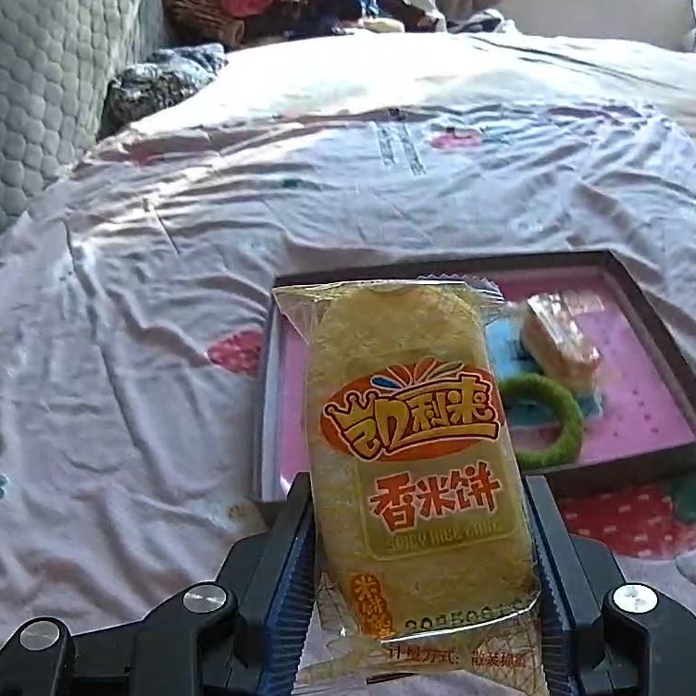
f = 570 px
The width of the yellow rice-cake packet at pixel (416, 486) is 4 centimetres.
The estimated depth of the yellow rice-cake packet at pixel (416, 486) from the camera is 10 centimetres.
